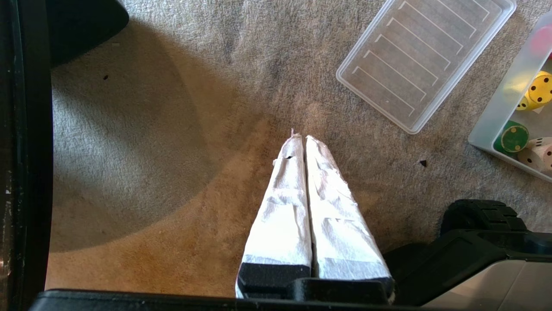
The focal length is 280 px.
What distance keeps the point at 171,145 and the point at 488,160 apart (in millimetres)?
610

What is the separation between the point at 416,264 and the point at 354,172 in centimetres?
20.6

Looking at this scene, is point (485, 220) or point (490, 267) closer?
point (490, 267)

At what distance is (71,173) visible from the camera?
0.570 meters

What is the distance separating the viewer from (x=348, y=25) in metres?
0.498

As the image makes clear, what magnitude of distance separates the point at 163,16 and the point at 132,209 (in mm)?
380

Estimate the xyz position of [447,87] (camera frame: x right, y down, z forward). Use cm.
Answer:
(31.3, -13.3, 50.7)

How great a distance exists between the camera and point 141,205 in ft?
1.879

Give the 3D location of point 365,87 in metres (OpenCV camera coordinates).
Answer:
(0.164, -0.134, 0.513)

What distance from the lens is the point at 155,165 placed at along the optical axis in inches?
21.90

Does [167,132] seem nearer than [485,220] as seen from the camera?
No

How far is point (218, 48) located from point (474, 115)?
490mm

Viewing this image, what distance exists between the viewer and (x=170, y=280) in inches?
23.58

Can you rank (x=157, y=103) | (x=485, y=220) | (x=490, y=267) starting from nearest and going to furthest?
1. (x=490, y=267)
2. (x=485, y=220)
3. (x=157, y=103)

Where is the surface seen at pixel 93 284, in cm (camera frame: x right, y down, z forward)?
(-39.8, 27.1, 60.8)

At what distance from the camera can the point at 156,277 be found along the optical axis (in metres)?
0.599

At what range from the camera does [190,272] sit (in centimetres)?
59.3

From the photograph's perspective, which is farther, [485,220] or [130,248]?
[130,248]

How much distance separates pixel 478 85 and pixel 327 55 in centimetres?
28.2

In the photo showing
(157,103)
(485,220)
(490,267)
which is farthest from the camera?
(157,103)

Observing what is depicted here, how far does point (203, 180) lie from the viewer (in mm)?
557

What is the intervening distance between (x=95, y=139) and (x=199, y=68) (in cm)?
25.2

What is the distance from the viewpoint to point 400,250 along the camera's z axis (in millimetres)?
546
